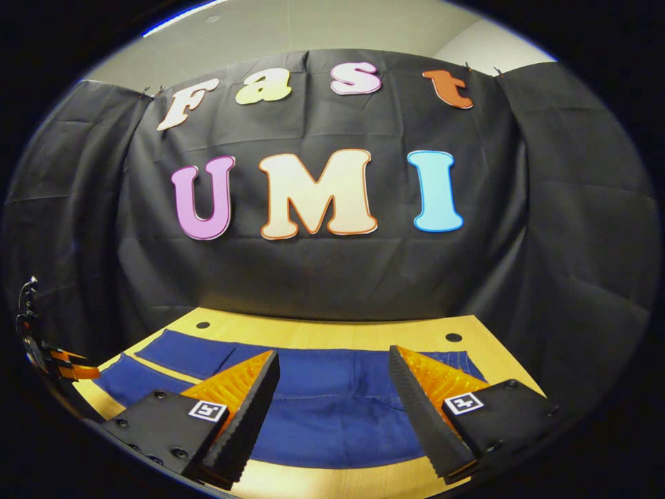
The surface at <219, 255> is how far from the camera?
729 millimetres.

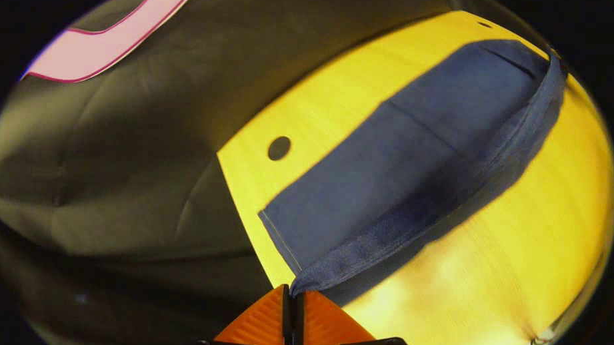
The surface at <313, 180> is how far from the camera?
331 millimetres.

